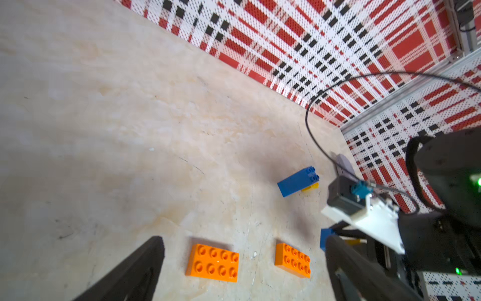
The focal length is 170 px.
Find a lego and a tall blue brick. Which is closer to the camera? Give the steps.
Lego: pixel (213, 262), depth ≈ 21.0 cm
Tall blue brick: pixel (304, 178), depth ≈ 33.0 cm
Compare the depths: 21.0 < 33.0
Answer: lego
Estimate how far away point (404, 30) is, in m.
0.52
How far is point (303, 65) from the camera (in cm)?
58.7
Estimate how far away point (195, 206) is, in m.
0.25
